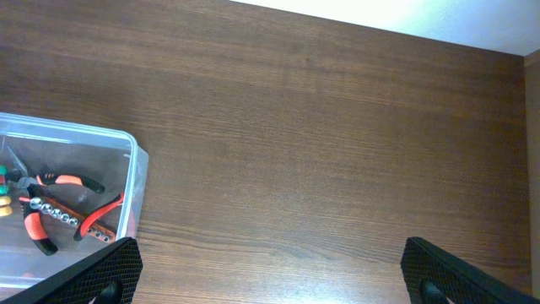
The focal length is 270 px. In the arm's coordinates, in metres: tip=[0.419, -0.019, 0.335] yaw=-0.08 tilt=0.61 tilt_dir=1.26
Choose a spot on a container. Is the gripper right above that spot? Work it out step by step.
Container: at (61, 147)
Spot straight below the gripper: (233, 209)
Offset right in the picture: about -0.261 m
Offset up in the picture: about 0.088 m
Picture right, in the arm's axes = (cos(yaw), sin(yaw)) = (cos(-0.08), sin(-0.08)) = (0.997, -0.080)
Picture up, in the arm's axes = (-sin(yaw), cos(yaw)) = (0.080, 0.997)
Move = offset right * picture right + offset up * picture up = -0.261 * (0.997, -0.080) + 0.088 * (0.080, 0.997) = (-0.253, 0.109) m
Target = tip + move = (0.419, -0.019) + (-0.253, 0.109) = (0.166, 0.090) m
Distance to move = sqrt((-0.253)^2 + 0.109^2) = 0.275 m
Lined up (within 0.02 m)? 0.275 >= 0.02, so no
